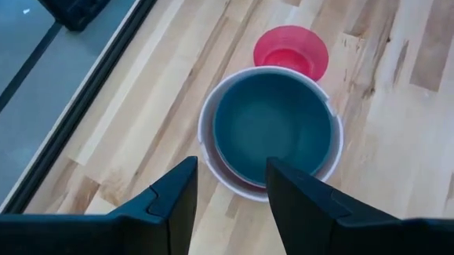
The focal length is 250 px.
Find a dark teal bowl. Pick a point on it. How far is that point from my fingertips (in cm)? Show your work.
Where the fingertips would meet: pixel (228, 169), depth: about 11.0 cm
Dark teal bowl: pixel (273, 132), depth: about 36.7 cm
Ahead = object depth - fingertip depth = 36.7 - 11.0 = 25.7 cm
Right of the fingertips: about 8.8 cm
Down from the fingertips: about -0.8 cm
Distance = sqrt(ahead^2 + right^2 + down^2) = sqrt(25.7^2 + 8.8^2 + (-0.8)^2) = 27.2 cm
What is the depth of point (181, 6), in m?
0.52
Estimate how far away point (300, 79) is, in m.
0.34
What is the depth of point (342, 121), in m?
0.41
